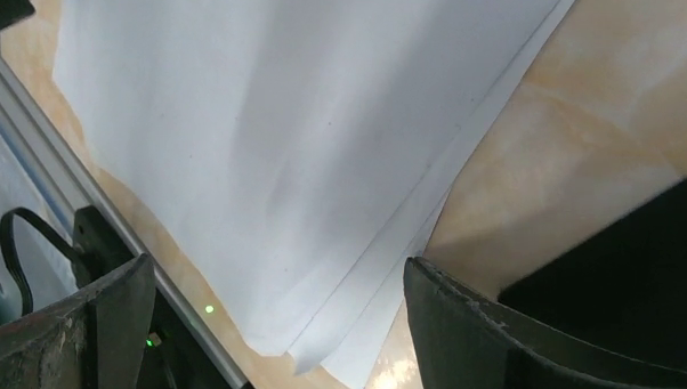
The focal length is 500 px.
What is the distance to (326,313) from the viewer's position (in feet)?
0.603

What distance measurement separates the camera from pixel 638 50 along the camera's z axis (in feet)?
0.333

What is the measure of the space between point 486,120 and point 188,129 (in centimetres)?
12.8

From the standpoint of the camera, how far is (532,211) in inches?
4.88

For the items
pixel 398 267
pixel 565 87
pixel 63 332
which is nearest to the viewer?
pixel 63 332

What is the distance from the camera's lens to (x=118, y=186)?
26.5 centimetres

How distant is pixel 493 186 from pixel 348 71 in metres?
0.052

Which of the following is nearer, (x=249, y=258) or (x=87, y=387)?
(x=87, y=387)

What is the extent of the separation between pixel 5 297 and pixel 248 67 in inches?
19.82

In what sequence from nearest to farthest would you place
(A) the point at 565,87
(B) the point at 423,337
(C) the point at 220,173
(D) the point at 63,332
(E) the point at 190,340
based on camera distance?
(D) the point at 63,332
(A) the point at 565,87
(B) the point at 423,337
(C) the point at 220,173
(E) the point at 190,340

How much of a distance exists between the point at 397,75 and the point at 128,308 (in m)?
0.092

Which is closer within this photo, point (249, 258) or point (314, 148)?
point (314, 148)

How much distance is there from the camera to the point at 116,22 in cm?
21.4

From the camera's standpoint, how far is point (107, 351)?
102 mm

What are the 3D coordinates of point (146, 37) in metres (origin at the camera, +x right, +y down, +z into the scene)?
(-0.084, -0.067, 0.203)

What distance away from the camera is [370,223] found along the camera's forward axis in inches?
6.18

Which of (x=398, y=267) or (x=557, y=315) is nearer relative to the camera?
(x=557, y=315)

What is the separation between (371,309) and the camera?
16.8cm

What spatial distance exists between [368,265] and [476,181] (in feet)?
0.161

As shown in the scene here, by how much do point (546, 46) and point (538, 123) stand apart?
1.7 cm

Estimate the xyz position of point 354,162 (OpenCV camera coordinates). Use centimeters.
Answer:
(0.3, -1.0, 15.3)

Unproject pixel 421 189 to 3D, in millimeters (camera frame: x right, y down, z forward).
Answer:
(22, -1, 142)

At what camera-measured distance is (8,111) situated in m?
0.341
